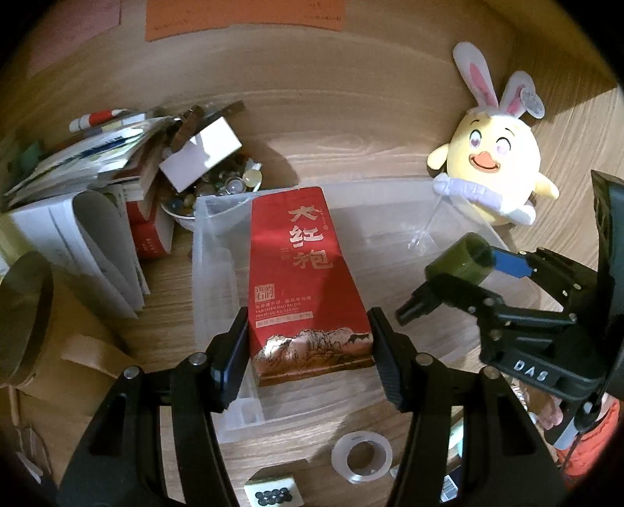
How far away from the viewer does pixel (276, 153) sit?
Around 280 mm
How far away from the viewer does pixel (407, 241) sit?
Around 269 mm
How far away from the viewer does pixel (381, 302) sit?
Around 213 mm
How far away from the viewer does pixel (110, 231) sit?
Around 132 mm
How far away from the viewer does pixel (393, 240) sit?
Around 267 mm
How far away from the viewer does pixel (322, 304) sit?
Around 109 mm
